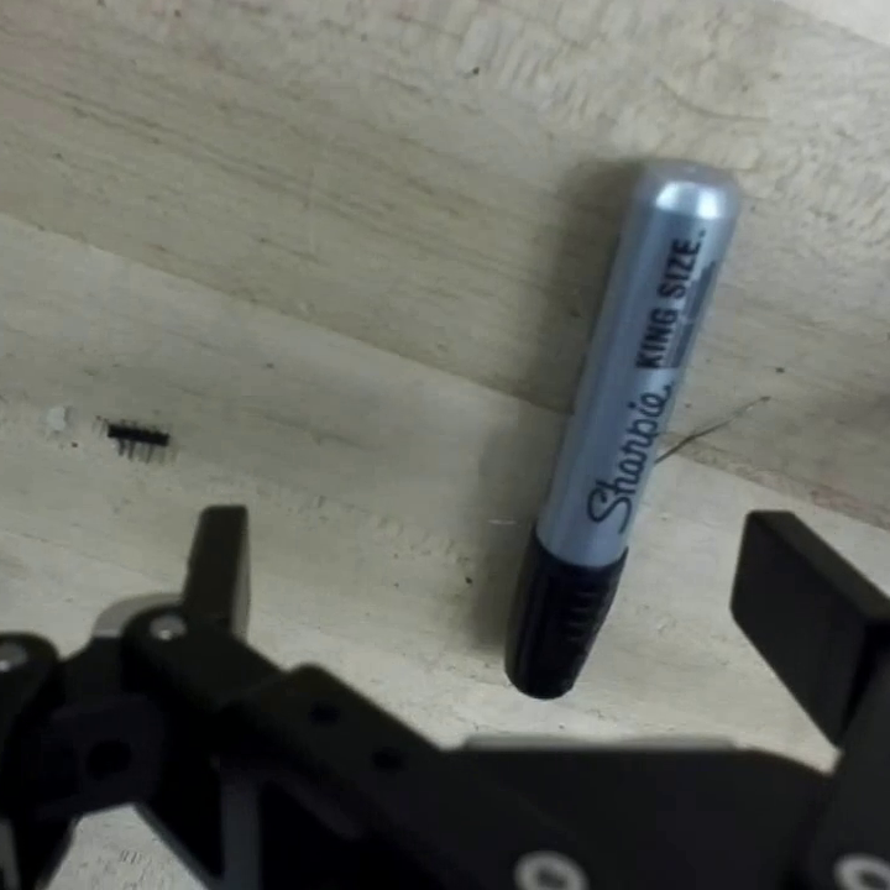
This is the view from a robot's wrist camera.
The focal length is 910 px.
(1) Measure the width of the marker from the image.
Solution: 1.8cm.
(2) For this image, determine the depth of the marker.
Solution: 18.8cm.
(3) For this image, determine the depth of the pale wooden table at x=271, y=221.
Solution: 19.4cm.
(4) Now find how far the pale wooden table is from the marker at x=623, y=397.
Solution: 8.3cm.
